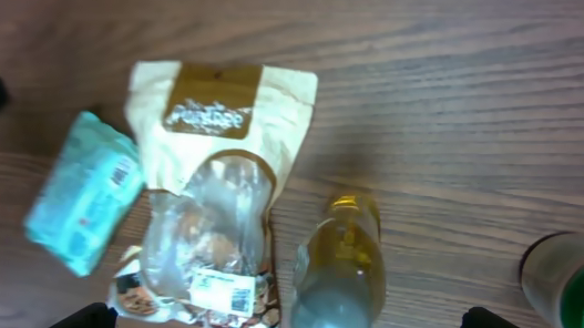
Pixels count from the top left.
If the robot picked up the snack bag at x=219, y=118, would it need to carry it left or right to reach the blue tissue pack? Left
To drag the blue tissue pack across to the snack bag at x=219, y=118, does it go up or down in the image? Up
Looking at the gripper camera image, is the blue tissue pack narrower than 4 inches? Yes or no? Yes
